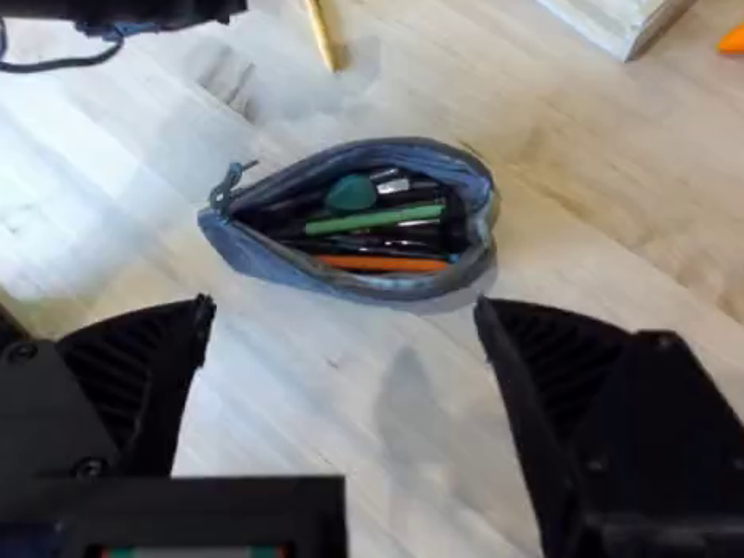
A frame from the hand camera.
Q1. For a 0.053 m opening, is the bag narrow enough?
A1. No.

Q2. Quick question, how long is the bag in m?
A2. 0.227 m.

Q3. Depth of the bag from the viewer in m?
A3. 0.455 m.

